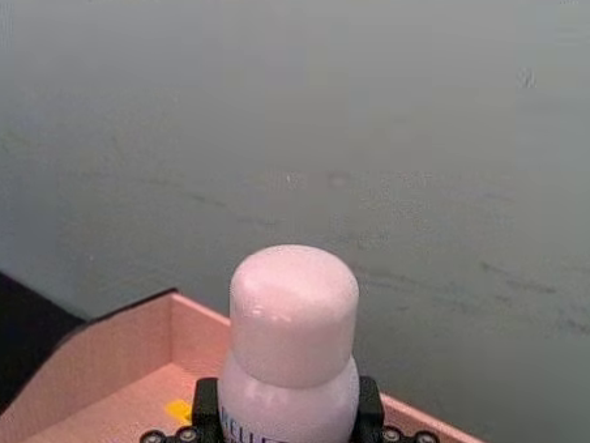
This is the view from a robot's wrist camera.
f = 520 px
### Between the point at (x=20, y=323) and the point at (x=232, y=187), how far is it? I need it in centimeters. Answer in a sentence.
Measured in 3D, the distance from the point at (x=232, y=187) to the point at (x=20, y=323) is 31.8 cm.

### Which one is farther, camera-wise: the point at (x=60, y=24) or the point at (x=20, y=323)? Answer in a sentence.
Ranking the point at (x=60, y=24) and the point at (x=20, y=323) by depth, the farther comes out as the point at (x=20, y=323).

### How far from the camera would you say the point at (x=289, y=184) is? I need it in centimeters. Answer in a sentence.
The point at (x=289, y=184) appears at a camera distance of 36.7 cm.

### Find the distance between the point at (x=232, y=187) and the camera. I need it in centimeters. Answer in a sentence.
The point at (x=232, y=187) appears at a camera distance of 39.6 cm.

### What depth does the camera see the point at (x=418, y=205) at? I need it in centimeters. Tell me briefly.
The point at (x=418, y=205) is at a depth of 31.8 cm.

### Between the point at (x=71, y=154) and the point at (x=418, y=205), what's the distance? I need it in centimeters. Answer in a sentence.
The estimated distance from the point at (x=418, y=205) to the point at (x=71, y=154) is 35.7 cm.

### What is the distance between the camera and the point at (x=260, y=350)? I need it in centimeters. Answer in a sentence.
The distance between the lens and the point at (x=260, y=350) is 12.7 cm.

